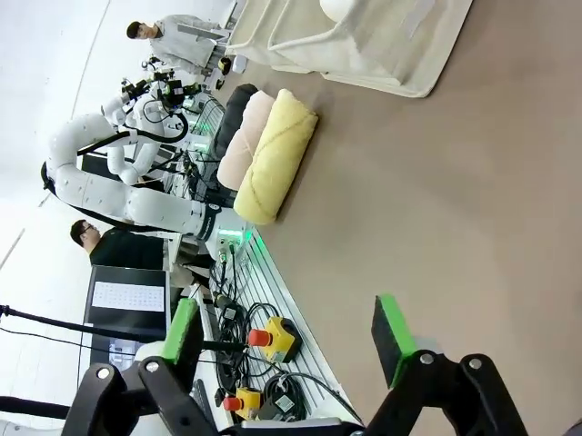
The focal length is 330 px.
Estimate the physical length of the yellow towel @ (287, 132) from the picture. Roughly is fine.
219 mm, roughly.
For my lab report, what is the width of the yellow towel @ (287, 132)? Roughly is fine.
I'd put it at 76 mm.
